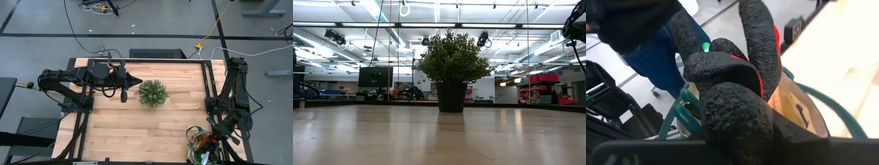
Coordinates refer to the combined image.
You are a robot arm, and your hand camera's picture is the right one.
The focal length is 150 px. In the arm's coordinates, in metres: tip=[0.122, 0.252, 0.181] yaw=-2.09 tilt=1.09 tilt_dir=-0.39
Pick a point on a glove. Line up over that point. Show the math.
Glove: pixel (737, 74)
Where the gripper would land: (745, 108)
Offset right in the picture ≈ 0.001 m
Offset up in the picture ≈ 0.003 m
Picture right, in the arm's axes = (cos(yaw), sin(yaw)) = (cos(-2.09), sin(-2.09)) = (-0.496, -0.868)
Picture up, in the arm's axes = (-sin(yaw), cos(yaw)) = (0.868, -0.496)
Move = offset right × picture right + offset up × picture up = 0.001 × (-0.496, -0.868) + 0.003 × (0.868, -0.496) = (0.002, -0.002) m
New position = tip + move = (0.122, 0.252) + (0.002, -0.002) = (0.124, 0.250) m
Distance to move = √(0.002² + (-0.002)²) = 0.003 m
Lined up before moving (within 0.02 m)? 0.003 < 0.02, so yes
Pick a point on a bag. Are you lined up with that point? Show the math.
Bag: pixel (801, 115)
Where the gripper would land: (745, 108)
Offset right in the picture ≈ 0.052 m
Offset up in the picture ≈ 0.020 m (measured parallel to the ground, though from here the point appears below the landing spot)
Picture right, in the arm's axes = (cos(yaw), sin(yaw)) = (cos(-2.09), sin(-2.09)) = (-0.496, -0.868)
Picture up, in the arm's axes = (-sin(yaw), cos(yaw)) = (0.868, -0.496)
Move = offset right × picture right + offset up × picture up = 0.052 × (-0.496, -0.868) + 0.020 × (0.868, -0.496) = (-0.008, -0.055) m
New position = tip + move = (0.122, 0.252) + (-0.008, -0.055) = (0.114, 0.197) m
Distance to move = √((-0.008)² + (-0.055)²) = 0.056 m
Lined up (within 0.02 m)? 0.056 ≥ 0.02, so no
